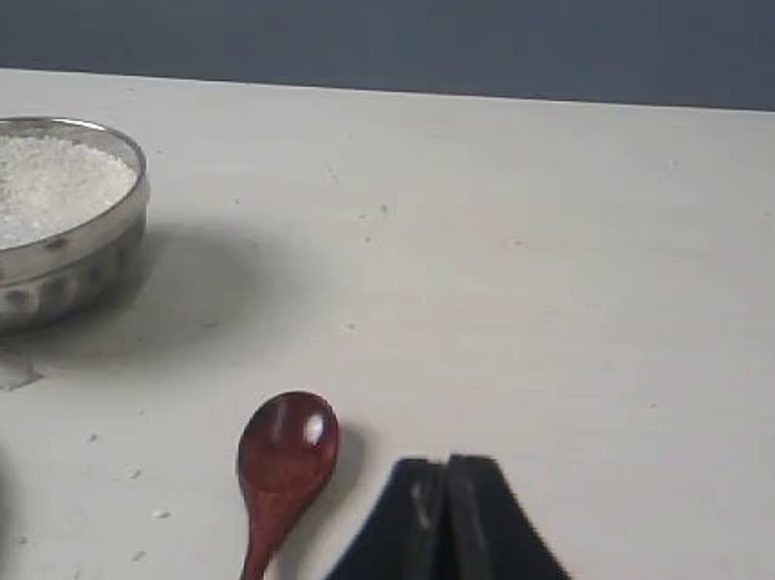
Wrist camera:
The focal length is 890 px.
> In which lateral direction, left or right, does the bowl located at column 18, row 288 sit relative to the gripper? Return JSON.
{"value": "left"}
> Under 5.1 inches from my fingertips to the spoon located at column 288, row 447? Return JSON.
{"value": false}
